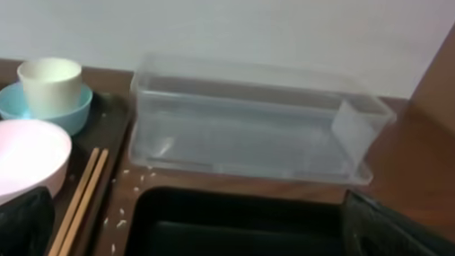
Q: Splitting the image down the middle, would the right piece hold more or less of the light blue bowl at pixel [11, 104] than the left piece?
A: Less.
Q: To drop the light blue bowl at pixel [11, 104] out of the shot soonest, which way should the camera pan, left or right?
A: Right.
